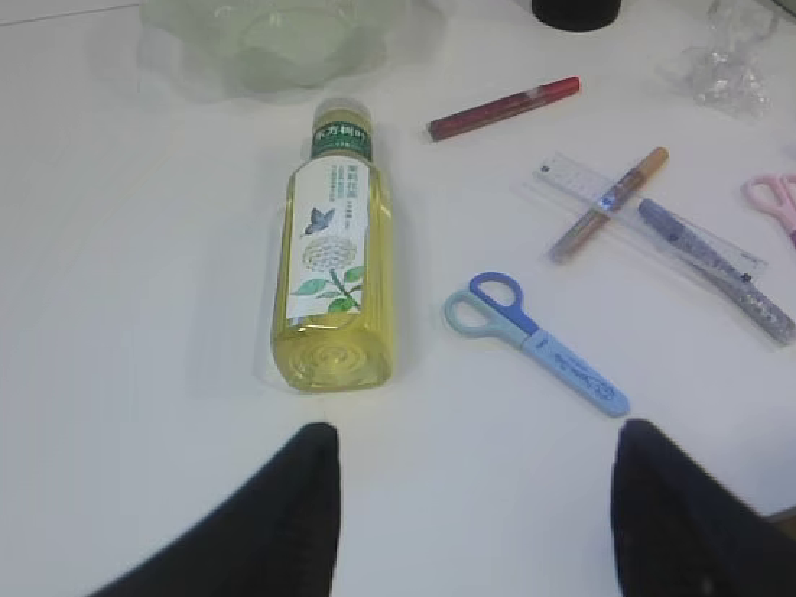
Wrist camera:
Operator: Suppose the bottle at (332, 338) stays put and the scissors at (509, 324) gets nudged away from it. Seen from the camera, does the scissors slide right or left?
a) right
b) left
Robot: a
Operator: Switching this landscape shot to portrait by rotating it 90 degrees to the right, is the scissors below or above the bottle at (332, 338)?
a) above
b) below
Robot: b
